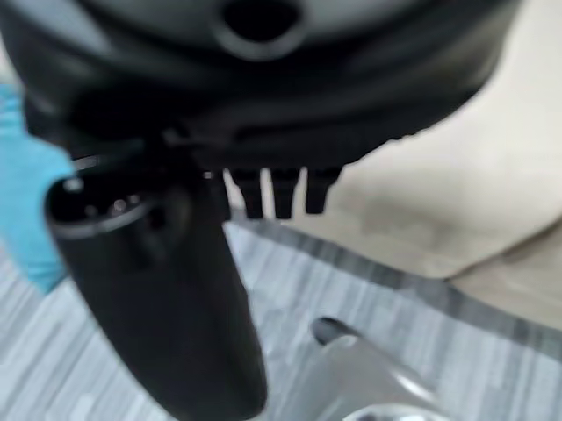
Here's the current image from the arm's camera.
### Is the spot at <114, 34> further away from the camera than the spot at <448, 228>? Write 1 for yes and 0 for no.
0

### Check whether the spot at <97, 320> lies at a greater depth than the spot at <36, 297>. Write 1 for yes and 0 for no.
0

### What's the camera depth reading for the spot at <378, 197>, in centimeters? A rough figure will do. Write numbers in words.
twenty-seven centimetres

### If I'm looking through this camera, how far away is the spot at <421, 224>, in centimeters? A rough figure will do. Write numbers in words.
twenty-eight centimetres

